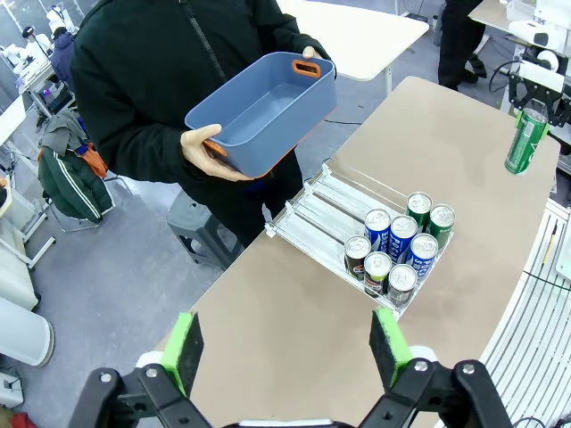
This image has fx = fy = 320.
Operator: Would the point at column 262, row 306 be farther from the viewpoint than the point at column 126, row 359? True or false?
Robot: False.
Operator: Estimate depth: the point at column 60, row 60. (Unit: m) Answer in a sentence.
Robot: The image puts the point at column 60, row 60 at a depth of 2.10 m.
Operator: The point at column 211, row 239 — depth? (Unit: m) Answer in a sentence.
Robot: In camera coordinates, the point at column 211, row 239 has a depth of 1.52 m.
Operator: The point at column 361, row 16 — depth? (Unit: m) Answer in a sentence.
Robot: The range from the camera to the point at column 361, row 16 is 1.34 m.
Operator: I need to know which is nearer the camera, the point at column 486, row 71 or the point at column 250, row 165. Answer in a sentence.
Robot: Comparing how far the point at column 486, row 71 and the point at column 250, row 165 are from the camera, the nearer is the point at column 250, row 165.
